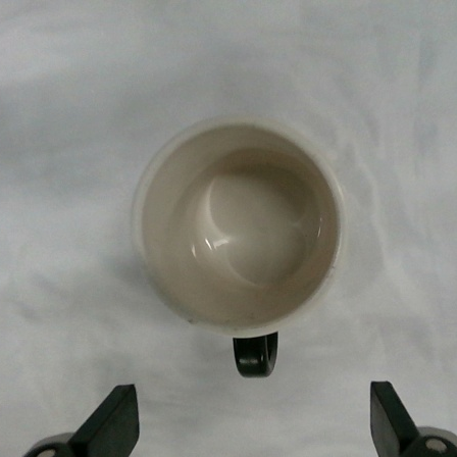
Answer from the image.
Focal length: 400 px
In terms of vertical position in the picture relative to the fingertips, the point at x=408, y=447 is further down.
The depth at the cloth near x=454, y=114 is 23.0 cm.
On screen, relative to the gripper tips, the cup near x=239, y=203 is higher.
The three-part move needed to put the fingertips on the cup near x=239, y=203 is 1.3 cm left, 7.6 cm up and 7.9 cm forward.
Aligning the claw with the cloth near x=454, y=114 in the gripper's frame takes 11.3 cm right and 12.8 cm up.
